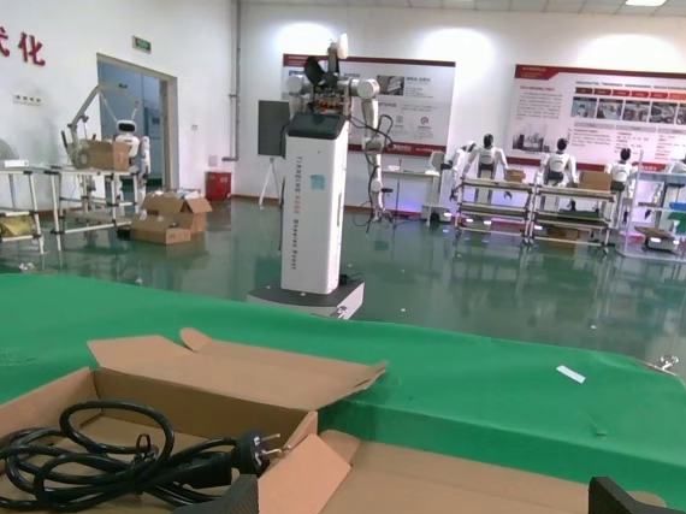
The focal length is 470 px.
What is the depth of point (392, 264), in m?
4.47
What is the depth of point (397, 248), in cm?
507.2
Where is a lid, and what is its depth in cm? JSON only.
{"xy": [244, 372], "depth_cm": 56.4}
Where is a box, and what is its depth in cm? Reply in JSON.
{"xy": [105, 155], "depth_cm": 467.2}
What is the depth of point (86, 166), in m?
4.70
